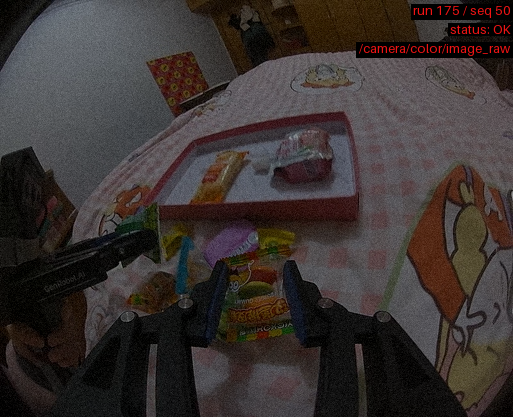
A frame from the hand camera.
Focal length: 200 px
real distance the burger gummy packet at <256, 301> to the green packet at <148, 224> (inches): 5.0
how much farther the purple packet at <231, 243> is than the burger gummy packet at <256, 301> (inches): 3.1
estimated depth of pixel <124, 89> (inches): 49.3
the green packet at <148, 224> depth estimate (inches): 6.6
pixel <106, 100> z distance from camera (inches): 44.2
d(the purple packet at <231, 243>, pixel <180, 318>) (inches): 4.7
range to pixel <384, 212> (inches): 6.0
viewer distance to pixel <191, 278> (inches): 6.1
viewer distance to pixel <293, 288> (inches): 3.5
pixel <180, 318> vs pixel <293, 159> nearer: pixel <180, 318>
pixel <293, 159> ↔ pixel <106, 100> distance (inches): 74.5
